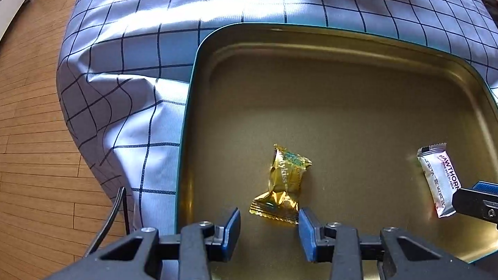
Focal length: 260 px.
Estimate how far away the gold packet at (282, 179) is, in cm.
17.3
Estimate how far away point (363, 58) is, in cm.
23.0
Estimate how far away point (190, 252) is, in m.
0.08
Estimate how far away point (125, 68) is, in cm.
22.1
